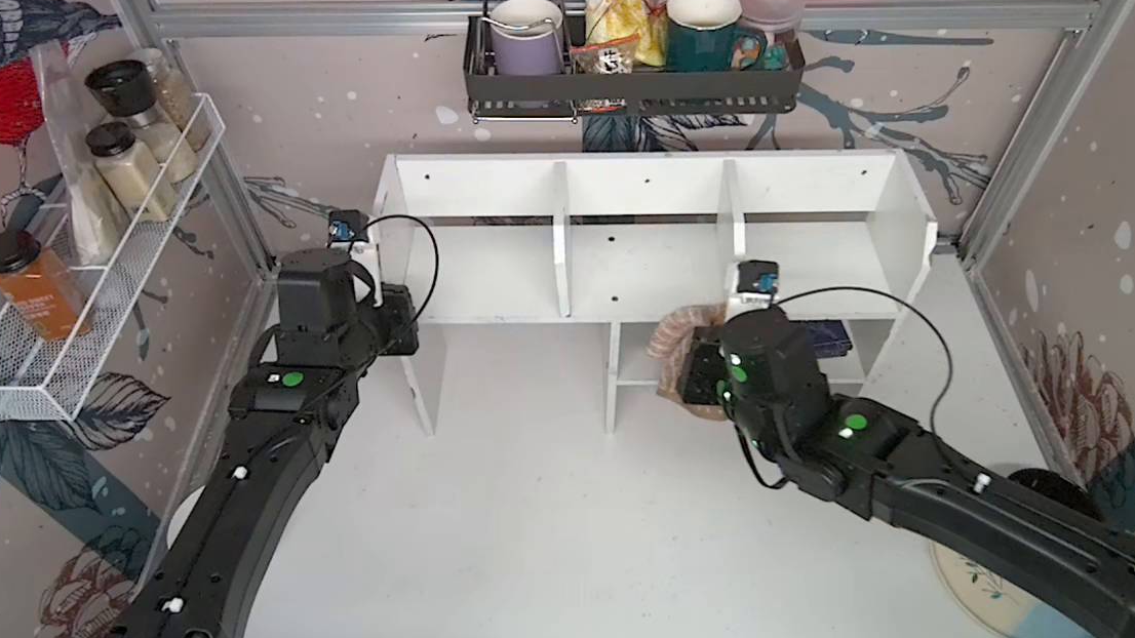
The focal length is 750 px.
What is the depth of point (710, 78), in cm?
85.2
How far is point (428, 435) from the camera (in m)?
1.014
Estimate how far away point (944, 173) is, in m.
1.215
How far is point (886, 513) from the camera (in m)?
0.549
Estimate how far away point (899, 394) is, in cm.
106.0
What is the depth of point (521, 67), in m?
0.848
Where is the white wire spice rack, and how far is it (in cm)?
(30, 367), 70.1 cm
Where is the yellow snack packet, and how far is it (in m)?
(627, 26), 0.862 m
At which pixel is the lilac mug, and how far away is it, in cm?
(527, 30), 80.5 cm
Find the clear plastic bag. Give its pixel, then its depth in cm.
(98, 224), 71.6 cm
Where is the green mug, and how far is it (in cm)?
(703, 29), 81.5 cm
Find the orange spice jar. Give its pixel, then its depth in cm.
(44, 291), 67.4 cm
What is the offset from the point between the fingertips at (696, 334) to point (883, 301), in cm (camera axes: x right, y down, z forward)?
15.9, -3.5, -10.6
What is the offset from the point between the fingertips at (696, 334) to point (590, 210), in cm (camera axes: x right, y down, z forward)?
-11.3, -14.4, 7.4
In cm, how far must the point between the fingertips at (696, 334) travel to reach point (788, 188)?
21.4
